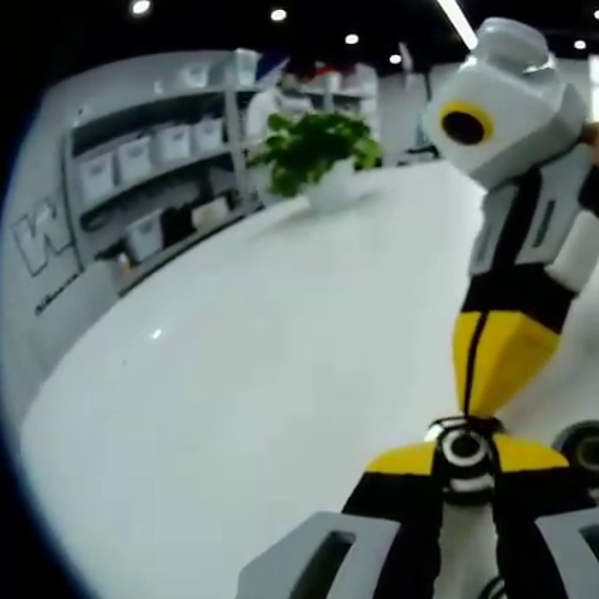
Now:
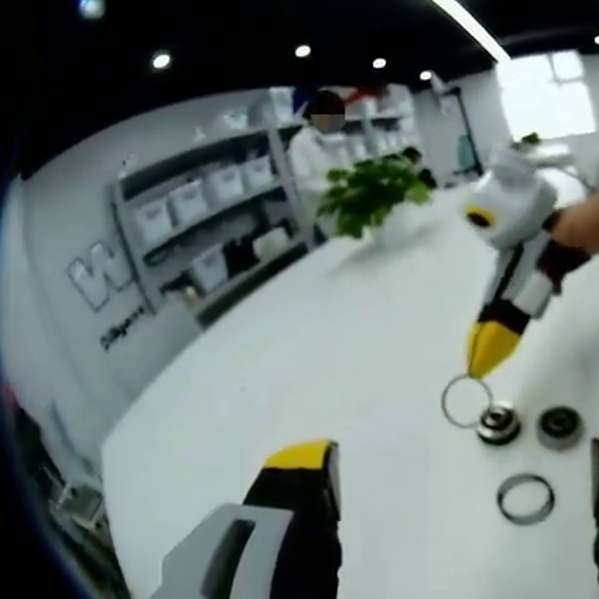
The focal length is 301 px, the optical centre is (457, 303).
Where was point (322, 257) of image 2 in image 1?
[254, 223]
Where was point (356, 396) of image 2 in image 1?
[236, 389]
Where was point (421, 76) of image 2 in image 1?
[391, 60]
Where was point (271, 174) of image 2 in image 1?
[222, 138]
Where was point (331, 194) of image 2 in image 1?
[268, 142]
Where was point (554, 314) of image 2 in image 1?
hidden
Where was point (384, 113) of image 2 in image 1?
[347, 91]
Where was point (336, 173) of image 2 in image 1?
[279, 121]
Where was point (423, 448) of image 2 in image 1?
[325, 501]
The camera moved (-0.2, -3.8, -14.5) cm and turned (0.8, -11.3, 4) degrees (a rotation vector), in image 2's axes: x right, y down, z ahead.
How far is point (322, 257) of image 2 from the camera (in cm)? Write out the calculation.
In image 1: (254, 223)
Lens distortion: too large to triangulate
Estimated depth ≈ 110.6 cm
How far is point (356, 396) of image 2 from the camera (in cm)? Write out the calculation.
In image 1: (236, 389)
Lens distortion: too large to triangulate
Estimated depth ≈ 36.3 cm
